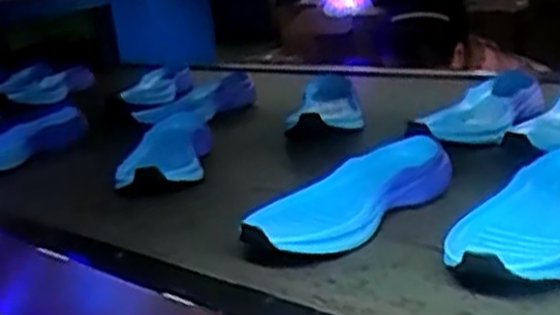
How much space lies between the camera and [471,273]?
1.695 ft

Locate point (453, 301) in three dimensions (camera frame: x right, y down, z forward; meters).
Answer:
(0.114, 0.095, 0.523)

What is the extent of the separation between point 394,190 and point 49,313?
0.34m

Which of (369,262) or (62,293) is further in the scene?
(62,293)

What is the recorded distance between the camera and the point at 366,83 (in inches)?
50.36

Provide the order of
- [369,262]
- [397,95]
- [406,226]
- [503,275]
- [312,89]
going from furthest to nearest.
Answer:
[397,95]
[312,89]
[406,226]
[369,262]
[503,275]

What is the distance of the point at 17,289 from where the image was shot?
0.82m

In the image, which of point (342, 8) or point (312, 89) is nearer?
point (312, 89)

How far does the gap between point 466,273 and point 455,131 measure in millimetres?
411

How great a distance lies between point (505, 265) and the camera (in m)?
0.50

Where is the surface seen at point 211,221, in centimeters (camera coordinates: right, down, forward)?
(-6.4, 6.0, 73.7)

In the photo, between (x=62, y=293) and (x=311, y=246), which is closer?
(x=311, y=246)

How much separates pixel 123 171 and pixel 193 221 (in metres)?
0.14

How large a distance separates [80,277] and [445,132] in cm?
43.4

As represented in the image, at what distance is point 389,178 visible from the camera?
68.3cm

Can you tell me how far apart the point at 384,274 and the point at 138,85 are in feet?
3.12

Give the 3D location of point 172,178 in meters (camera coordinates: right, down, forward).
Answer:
(-0.112, 0.021, 0.819)

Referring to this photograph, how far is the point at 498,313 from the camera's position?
1.667ft

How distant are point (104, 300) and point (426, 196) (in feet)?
0.96

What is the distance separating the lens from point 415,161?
0.72 metres

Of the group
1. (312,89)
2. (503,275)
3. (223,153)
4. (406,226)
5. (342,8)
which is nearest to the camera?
(503,275)

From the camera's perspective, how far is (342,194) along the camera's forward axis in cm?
71.6

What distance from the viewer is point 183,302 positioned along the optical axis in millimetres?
575
